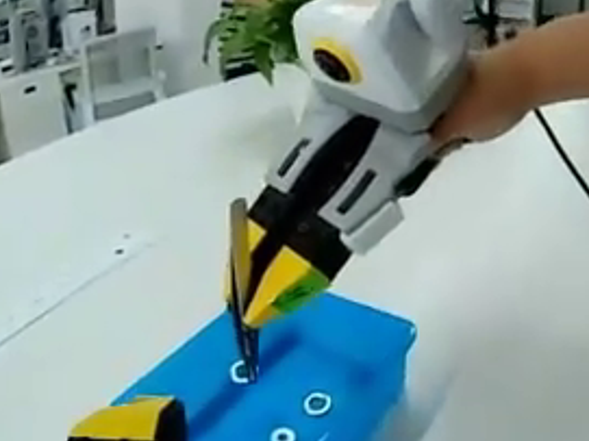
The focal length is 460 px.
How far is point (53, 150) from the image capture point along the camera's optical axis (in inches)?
35.35

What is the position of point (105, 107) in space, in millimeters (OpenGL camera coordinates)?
(-1107, 604, -2408)

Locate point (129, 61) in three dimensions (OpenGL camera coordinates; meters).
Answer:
(-1.040, 0.906, -2.531)

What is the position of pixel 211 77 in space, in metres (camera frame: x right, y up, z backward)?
(-0.637, 1.012, -3.200)

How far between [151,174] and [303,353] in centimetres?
46.3

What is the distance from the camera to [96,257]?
19.48 inches

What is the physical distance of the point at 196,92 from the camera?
4.039 ft

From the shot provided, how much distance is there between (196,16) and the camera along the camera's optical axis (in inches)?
122.22

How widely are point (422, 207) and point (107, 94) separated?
94.11 inches

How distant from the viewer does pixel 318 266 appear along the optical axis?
0.728ft

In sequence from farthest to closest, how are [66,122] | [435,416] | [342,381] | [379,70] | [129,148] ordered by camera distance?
[66,122] → [129,148] → [342,381] → [435,416] → [379,70]

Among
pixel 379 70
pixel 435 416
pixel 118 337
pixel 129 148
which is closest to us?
pixel 379 70

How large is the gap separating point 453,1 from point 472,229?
0.346 metres

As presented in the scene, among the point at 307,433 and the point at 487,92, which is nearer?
the point at 487,92

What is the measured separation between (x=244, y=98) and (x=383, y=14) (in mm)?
960

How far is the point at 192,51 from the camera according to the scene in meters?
3.164

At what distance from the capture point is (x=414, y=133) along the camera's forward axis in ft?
0.719

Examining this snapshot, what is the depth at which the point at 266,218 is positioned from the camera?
246mm

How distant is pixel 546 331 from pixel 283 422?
0.708ft

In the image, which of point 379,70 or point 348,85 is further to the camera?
point 348,85

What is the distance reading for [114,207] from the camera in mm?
609

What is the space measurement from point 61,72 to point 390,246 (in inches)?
99.28
